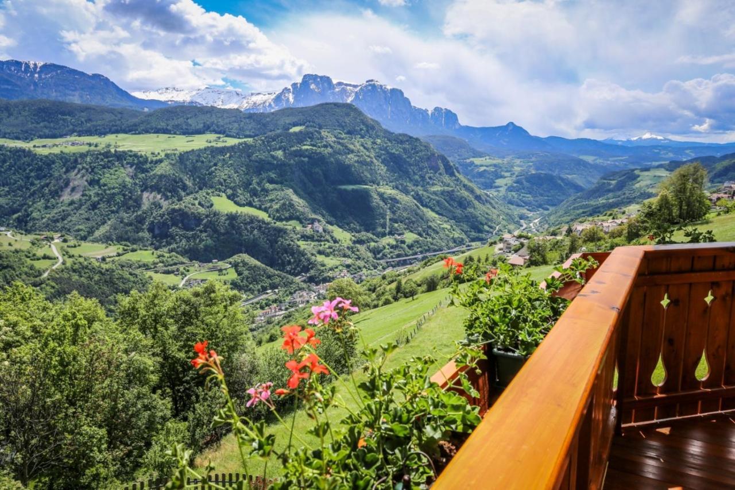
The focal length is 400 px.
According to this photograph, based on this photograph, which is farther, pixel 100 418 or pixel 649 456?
pixel 100 418

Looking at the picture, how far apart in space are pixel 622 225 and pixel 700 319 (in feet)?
140

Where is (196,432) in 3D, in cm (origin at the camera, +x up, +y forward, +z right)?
(-919, 1984, -841)

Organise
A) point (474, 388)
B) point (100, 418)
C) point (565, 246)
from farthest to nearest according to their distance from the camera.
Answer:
point (565, 246) → point (100, 418) → point (474, 388)

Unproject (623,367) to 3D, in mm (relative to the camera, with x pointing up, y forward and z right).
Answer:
(-859, 2824, 1787)

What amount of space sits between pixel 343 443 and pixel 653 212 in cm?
3959

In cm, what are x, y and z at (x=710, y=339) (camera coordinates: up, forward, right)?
(-73, 312, 265)

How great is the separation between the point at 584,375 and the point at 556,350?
6.6 inches

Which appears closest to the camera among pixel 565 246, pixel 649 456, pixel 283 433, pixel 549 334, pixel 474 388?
pixel 549 334

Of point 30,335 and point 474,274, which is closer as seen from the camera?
point 474,274

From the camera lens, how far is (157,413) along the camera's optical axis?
18438 millimetres

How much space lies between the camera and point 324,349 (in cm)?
2550

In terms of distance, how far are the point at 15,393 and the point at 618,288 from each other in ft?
63.2

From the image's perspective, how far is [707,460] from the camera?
2.68m

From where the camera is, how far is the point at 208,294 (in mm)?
26328

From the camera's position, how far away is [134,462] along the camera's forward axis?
18203 mm

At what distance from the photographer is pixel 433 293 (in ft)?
145

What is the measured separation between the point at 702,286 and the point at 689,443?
1121 mm

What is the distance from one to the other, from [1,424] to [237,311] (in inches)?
509

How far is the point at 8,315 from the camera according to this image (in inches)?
792

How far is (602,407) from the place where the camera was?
1.74 m

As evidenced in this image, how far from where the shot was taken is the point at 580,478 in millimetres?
1366
